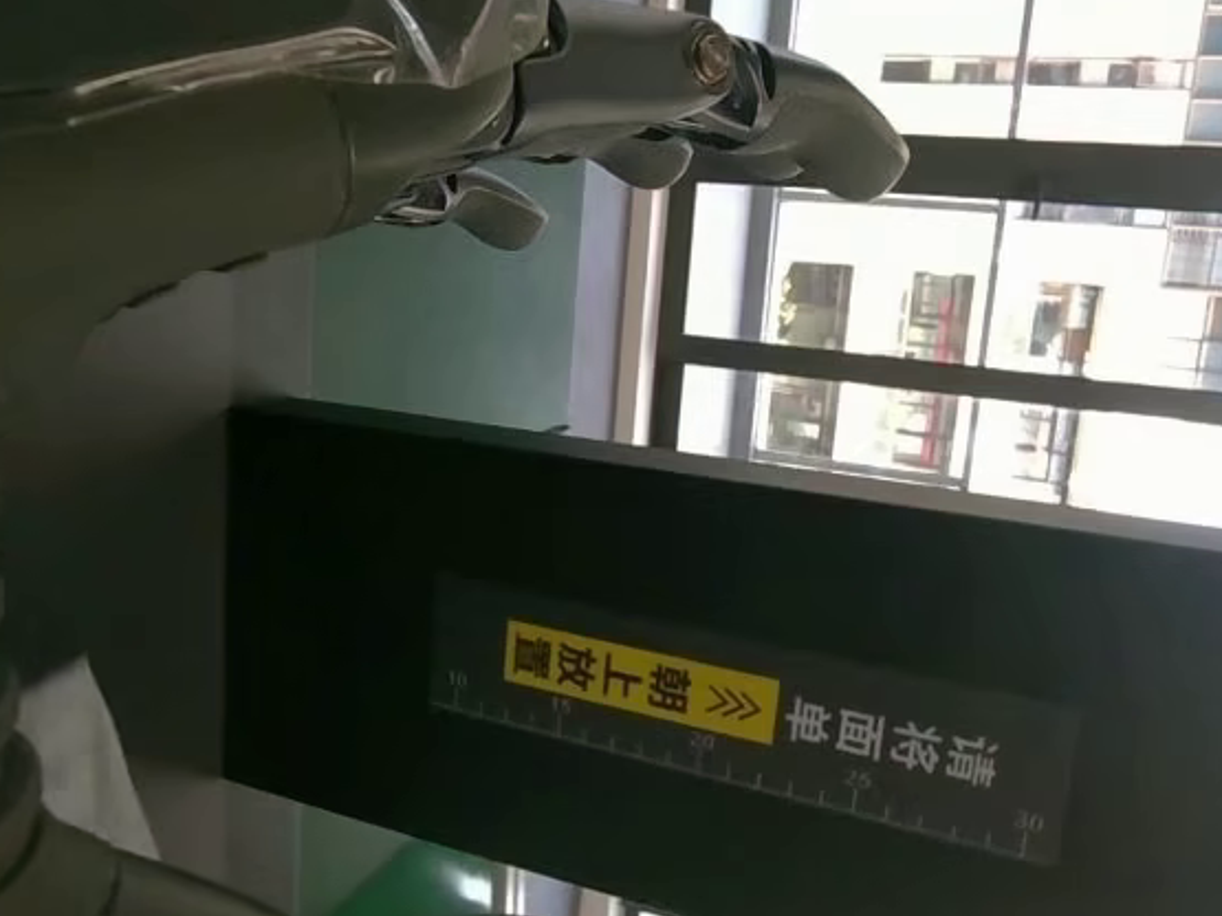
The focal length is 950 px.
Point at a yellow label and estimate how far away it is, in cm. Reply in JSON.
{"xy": [666, 688], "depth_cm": 29.6}
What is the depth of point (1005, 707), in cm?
26.1
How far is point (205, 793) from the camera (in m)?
0.36
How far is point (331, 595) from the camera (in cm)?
33.7
